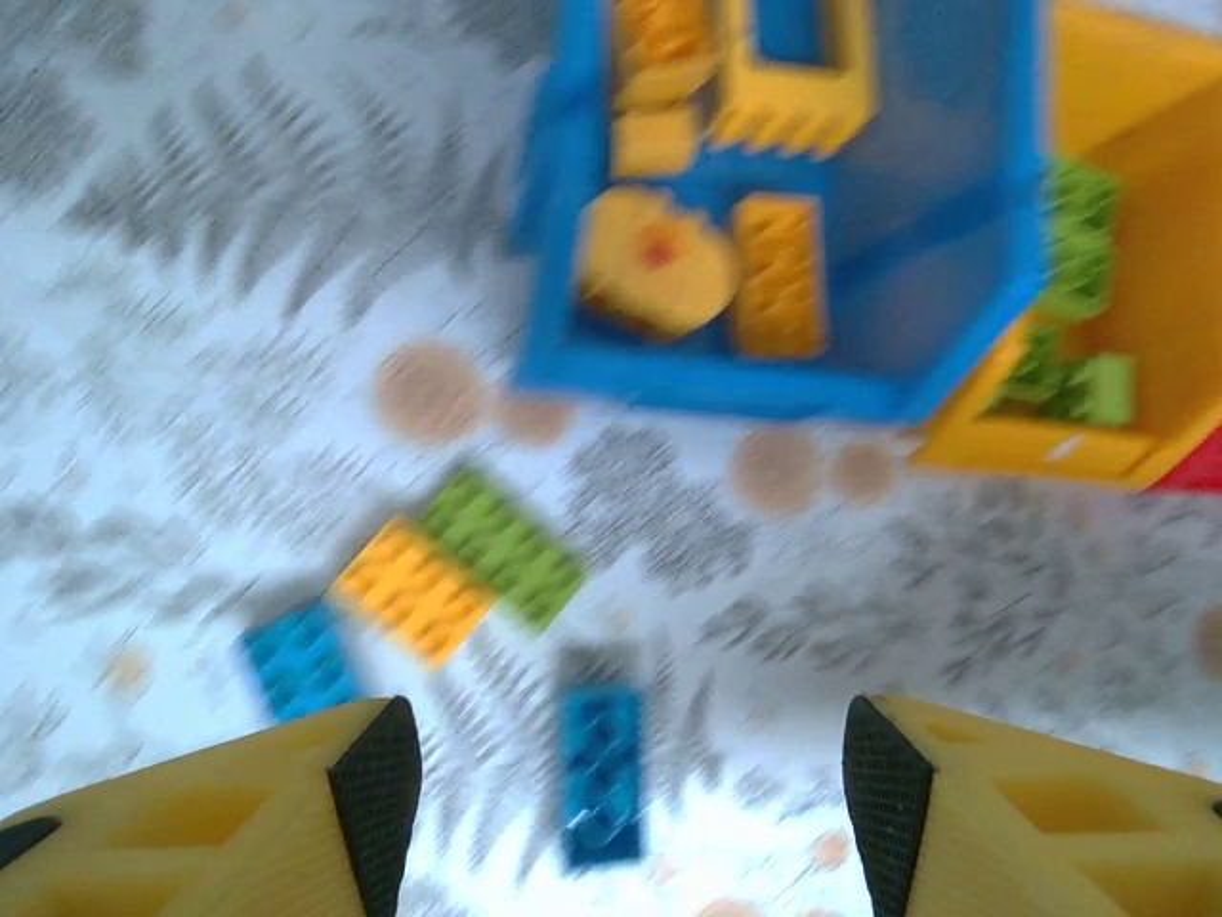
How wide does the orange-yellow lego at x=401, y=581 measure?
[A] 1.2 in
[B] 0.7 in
[A] 1.2 in
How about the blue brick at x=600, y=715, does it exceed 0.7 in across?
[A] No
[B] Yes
[B] Yes
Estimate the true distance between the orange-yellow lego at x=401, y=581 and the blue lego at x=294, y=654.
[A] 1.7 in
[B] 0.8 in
[A] 1.7 in
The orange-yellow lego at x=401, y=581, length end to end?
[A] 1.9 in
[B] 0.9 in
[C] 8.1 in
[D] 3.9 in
[A] 1.9 in
